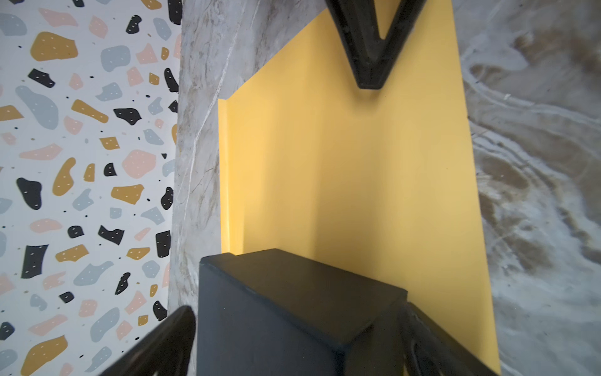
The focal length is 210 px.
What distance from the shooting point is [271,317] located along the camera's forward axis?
9.5 cm

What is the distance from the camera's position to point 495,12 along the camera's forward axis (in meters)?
0.104

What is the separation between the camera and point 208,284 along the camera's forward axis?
5.54 inches

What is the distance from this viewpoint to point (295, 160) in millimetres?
196

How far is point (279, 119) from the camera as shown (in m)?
0.214

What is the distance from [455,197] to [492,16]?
86mm

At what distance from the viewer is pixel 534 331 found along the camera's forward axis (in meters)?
0.092

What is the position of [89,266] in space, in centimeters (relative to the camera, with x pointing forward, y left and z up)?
(40.3, 39.9, -12.7)

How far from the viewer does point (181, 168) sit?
417 mm

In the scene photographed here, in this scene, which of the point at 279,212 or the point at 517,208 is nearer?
the point at 517,208

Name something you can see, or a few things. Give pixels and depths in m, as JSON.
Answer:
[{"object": "box", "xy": [293, 293], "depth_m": 0.111}]

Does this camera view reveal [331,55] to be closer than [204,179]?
Yes

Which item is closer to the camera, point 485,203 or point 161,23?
point 485,203

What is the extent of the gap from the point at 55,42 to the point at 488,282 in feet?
2.066

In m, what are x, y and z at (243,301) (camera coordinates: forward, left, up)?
(0.111, 0.028, -0.052)

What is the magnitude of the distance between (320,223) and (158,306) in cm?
51.0

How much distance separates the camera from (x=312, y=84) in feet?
0.608

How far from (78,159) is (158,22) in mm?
311
